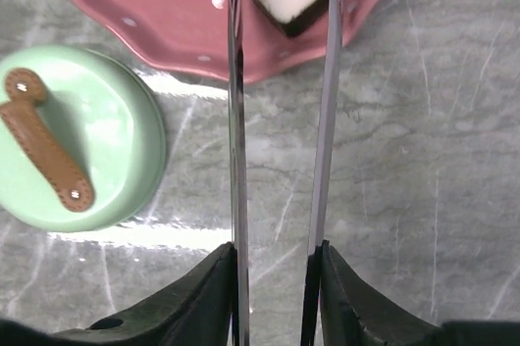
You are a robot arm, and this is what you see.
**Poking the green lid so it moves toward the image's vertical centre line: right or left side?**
left

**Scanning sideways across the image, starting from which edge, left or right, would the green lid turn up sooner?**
left

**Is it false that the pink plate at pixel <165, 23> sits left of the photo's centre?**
no

